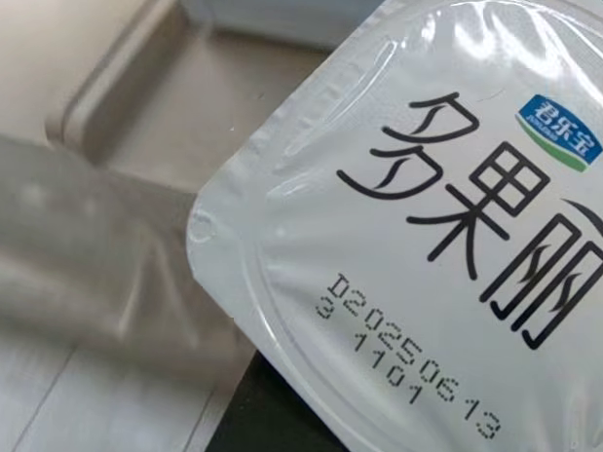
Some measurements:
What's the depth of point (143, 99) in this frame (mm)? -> Approximately 483 millimeters.
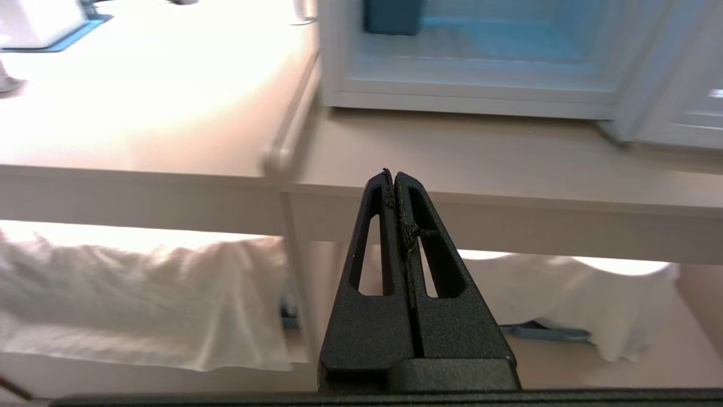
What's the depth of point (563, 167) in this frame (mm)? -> Approximately 406 millimeters.
